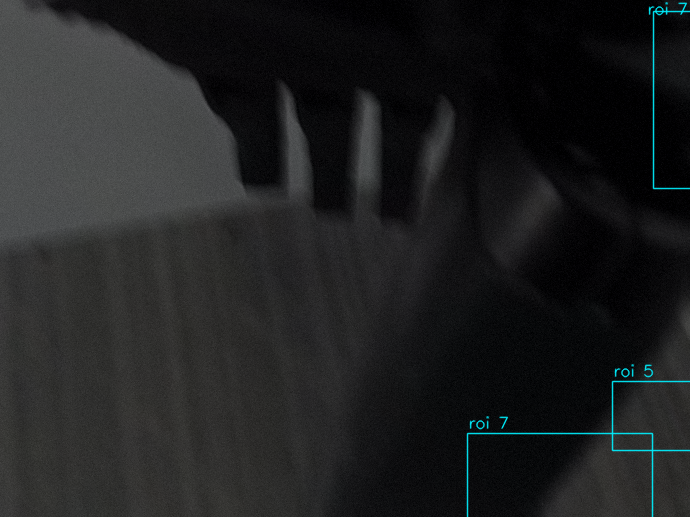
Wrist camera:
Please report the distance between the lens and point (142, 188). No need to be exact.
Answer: The distance from the camera to point (142, 188) is 651 mm.
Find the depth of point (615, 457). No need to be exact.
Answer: In camera coordinates, point (615, 457) has a depth of 602 mm.
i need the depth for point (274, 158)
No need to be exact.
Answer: Point (274, 158) has a depth from the camera of 133 mm.
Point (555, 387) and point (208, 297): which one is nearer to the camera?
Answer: When point (555, 387) and point (208, 297) are compared by distance to the camera, the closer is point (555, 387).
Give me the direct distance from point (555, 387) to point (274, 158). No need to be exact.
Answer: Measured in 3D, the distance from point (555, 387) to point (274, 158) is 92 mm.
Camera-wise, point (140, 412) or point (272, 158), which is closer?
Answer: Comparing how far point (140, 412) and point (272, 158) are from the camera, the nearer is point (272, 158).
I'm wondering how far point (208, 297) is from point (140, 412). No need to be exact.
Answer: The actual distance between point (140, 412) and point (208, 297) is close to 144 mm.
